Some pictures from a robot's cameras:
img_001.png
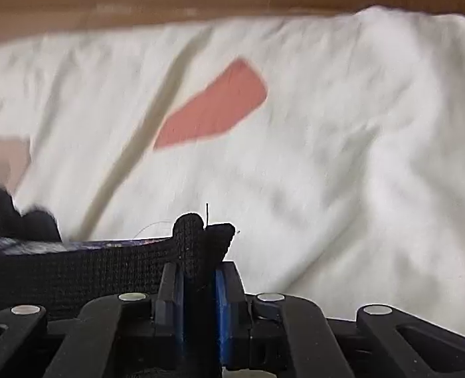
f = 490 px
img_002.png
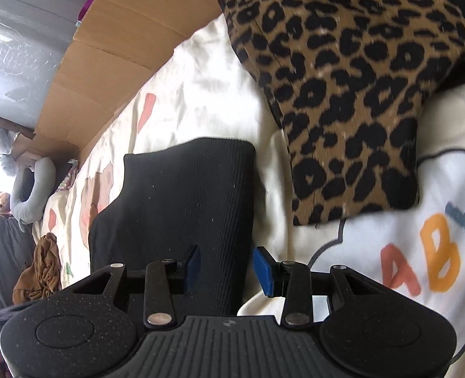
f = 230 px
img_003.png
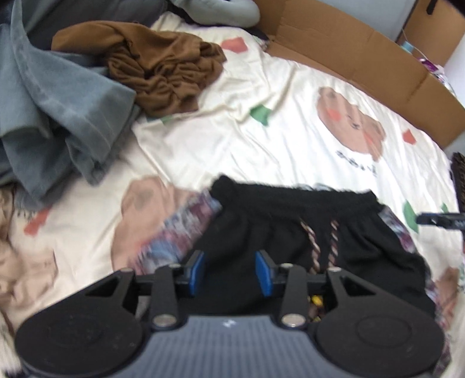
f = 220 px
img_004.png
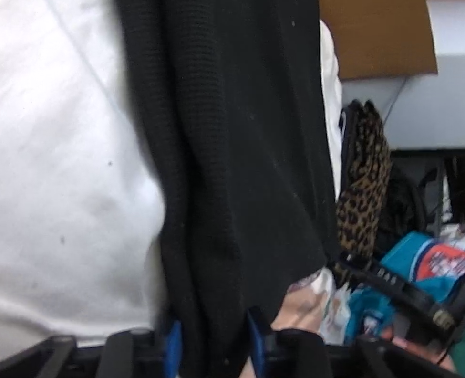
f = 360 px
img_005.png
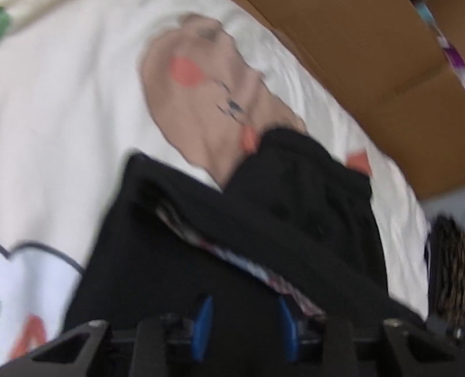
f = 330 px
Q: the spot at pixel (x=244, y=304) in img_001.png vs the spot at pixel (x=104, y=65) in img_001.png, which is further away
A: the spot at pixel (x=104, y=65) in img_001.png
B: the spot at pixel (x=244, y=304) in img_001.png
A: A
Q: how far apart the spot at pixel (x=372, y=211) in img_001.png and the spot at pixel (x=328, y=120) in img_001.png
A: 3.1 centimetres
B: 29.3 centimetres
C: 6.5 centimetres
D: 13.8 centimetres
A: C
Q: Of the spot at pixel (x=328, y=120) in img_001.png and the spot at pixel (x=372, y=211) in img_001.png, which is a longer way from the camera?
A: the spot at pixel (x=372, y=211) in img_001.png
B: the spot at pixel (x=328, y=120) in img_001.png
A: B
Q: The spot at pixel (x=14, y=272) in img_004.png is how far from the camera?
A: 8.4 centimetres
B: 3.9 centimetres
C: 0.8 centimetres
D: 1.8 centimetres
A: A
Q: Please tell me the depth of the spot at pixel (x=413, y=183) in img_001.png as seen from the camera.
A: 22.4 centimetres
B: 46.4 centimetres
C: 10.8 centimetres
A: A
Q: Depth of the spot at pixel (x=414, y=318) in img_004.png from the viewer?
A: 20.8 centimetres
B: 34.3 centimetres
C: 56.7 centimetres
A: B
